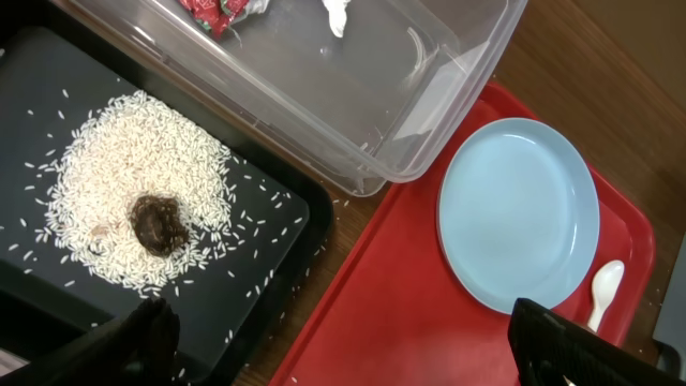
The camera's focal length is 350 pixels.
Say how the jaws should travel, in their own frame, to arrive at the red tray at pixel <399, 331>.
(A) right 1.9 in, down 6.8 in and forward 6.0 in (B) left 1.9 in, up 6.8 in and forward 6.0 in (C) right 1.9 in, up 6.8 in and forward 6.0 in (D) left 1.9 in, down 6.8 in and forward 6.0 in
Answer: (A)
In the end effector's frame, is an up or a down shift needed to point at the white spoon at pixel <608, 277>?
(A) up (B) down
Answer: (B)
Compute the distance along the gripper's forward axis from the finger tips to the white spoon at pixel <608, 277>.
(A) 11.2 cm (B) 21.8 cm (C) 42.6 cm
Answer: (B)
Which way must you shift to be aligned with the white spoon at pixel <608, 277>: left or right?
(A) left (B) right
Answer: (B)
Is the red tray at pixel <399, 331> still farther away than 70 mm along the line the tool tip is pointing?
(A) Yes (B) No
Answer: (A)
